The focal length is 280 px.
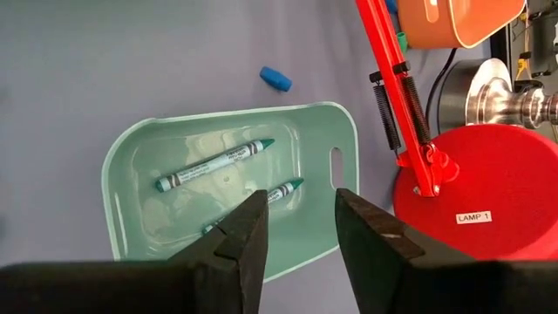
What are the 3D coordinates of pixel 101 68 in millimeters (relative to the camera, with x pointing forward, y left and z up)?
(165, 103, 51)

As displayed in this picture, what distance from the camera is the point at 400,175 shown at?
0.314 m

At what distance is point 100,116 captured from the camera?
6.59 inches

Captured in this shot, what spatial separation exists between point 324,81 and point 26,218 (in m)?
0.230

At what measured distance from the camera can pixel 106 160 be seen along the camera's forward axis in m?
0.120

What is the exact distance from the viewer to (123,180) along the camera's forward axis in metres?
0.175

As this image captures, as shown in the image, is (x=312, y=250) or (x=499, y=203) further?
(x=499, y=203)

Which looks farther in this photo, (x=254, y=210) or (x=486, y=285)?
(x=254, y=210)

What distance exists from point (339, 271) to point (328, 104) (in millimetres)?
192

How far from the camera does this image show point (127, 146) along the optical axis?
0.175 m

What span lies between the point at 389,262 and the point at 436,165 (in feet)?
0.703

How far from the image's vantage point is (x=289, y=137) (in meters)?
0.236

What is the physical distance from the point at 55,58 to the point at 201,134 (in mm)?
91

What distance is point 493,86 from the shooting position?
1.108 ft

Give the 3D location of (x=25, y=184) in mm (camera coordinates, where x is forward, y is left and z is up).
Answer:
(153, 138, -15)

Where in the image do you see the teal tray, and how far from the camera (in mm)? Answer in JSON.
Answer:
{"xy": [131, 174], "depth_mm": 179}

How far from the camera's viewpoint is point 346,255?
98 mm

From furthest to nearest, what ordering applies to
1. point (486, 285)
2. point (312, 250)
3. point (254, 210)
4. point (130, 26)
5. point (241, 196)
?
point (241, 196) > point (312, 250) > point (130, 26) > point (254, 210) > point (486, 285)
